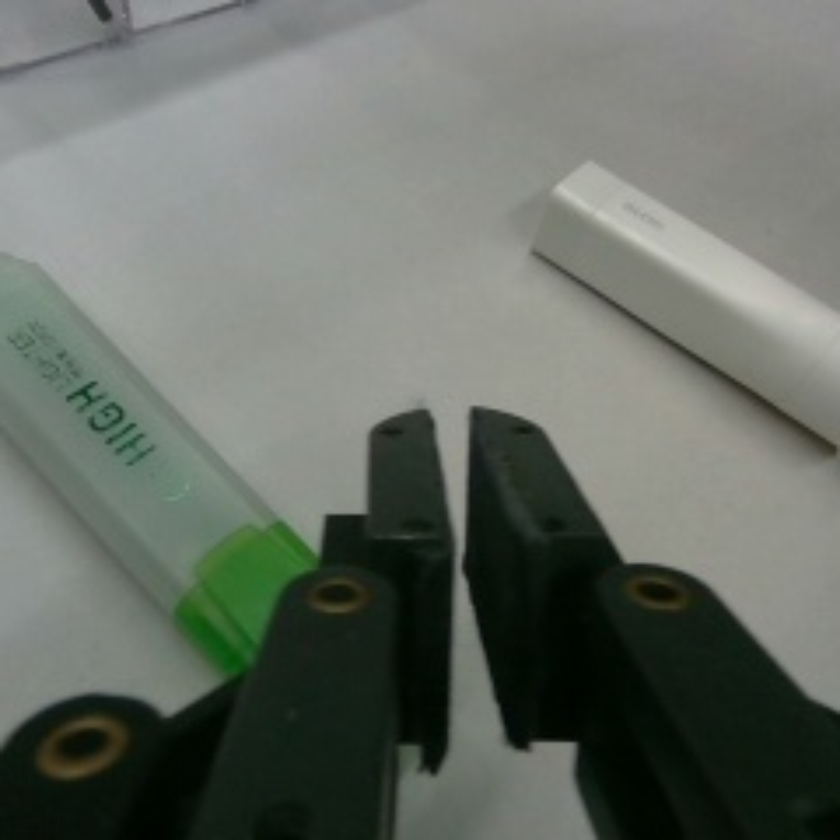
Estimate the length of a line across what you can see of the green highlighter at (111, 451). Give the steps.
True size ≈ 2.5 cm
Endpoints: (63, 499), (166, 399)
Apparent size = sqrt((166 - 63)^2 + (499 - 399)^2) = 144 px
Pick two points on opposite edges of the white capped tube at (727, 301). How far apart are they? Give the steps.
True size ≈ 2.5 cm
Endpoints: (695, 356), (753, 260)
Apparent size = sqrt((753 - 695)^2 + (356 - 260)^2) = 112 px
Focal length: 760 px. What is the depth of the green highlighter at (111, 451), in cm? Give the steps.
Distance from the camera = focal length * true size / apparent size = 760 * 2.5 / 144 = 13.2 cm
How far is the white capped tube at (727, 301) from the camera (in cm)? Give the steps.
Distance from the camera = focal length * true size / apparent size = 760 * 2.5 / 112 = 17.0 cm
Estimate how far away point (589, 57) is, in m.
0.252
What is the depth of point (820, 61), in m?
0.278
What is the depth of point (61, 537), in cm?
13.4
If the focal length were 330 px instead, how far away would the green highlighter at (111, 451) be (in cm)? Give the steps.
Distance from the camera = focal length * true size / apparent size = 330 * 2.5 / 144 = 5.7 cm
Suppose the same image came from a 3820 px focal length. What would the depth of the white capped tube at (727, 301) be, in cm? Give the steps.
Distance from the camera = focal length * true size / apparent size = 3820 * 2.5 / 112 = 85.3 cm
